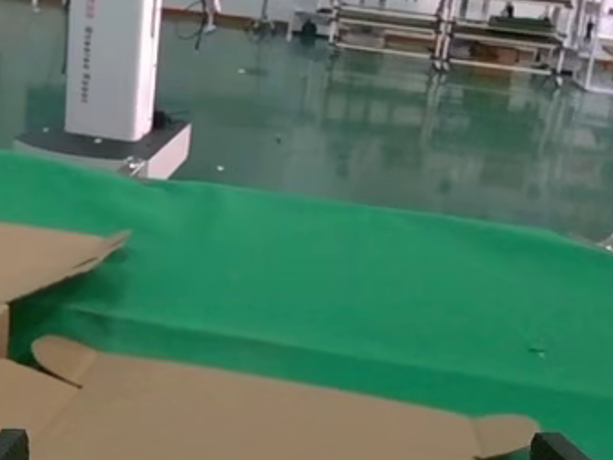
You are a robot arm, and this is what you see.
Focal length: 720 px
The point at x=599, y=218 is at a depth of 346 centimeters.
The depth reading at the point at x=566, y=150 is 442 centimeters.
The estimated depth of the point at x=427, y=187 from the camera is 353 centimeters.
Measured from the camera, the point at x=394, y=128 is 441 centimeters away.
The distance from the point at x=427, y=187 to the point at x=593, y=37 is 350 centimeters.
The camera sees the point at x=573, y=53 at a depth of 631 centimeters.
